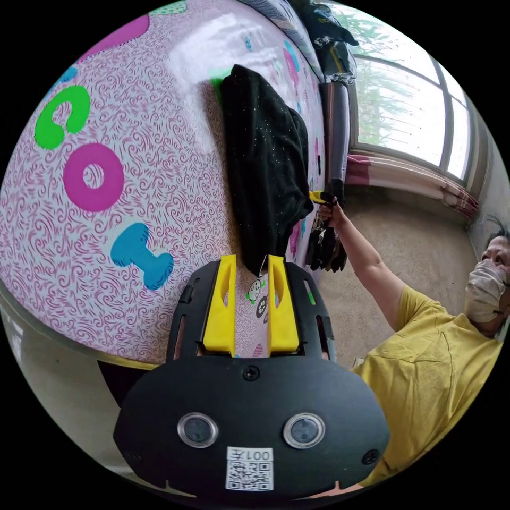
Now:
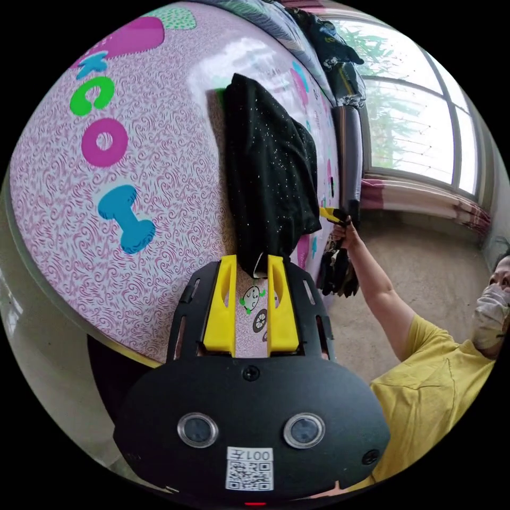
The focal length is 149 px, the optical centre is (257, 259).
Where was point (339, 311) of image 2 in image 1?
[328, 285]
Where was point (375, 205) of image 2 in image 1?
[361, 181]
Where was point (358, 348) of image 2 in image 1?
[347, 320]
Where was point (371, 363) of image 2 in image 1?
[361, 335]
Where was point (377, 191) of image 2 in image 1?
[363, 167]
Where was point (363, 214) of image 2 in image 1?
[348, 190]
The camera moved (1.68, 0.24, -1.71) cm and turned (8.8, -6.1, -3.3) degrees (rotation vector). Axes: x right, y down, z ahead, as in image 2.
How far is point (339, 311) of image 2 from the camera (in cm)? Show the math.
Same point in image 1: (328, 285)
Lens distortion: too large to triangulate
Depth by eye ≈ 98.0 cm
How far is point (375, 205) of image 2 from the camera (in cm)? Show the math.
Same point in image 1: (361, 181)
Lens distortion: too large to triangulate
Depth by eye ≈ 122.8 cm
